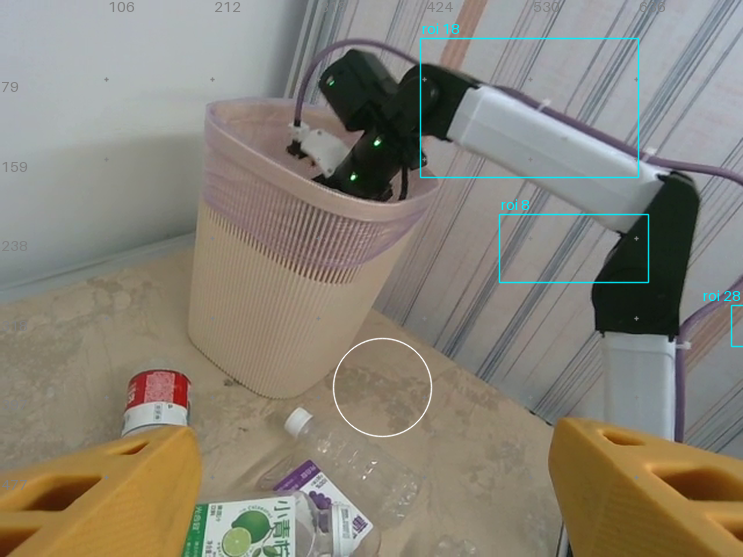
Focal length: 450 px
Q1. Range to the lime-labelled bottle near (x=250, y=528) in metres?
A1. ~0.376 m

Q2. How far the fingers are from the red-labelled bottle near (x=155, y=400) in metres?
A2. ~0.416 m

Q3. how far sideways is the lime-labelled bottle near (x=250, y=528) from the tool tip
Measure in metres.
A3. Left: 0.100 m

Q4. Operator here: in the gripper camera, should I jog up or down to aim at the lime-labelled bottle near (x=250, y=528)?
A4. Down

